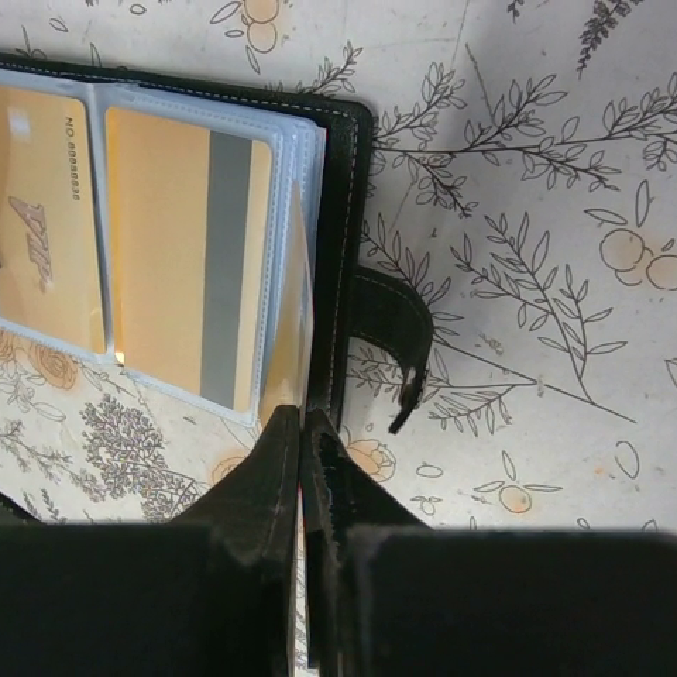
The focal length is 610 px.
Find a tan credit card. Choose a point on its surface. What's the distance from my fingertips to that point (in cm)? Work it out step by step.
Where the fingertips would meet: pixel (302, 420), depth ≈ 14.9 cm
Tan credit card: pixel (24, 126), depth ≈ 18.9 cm
Forward = object depth - fingertip depth = 18.9 - 14.9 = 4.0 cm
Right of the fingertips ≈ -8.7 cm
Down from the fingertips ≈ -8.7 cm
Distance = √(forward² + right² + down²) = √(4.0² + (-8.7)² + (-8.7)²) = 12.9 cm
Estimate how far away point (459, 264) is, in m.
0.155
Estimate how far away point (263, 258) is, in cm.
17.0
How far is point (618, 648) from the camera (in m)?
0.030
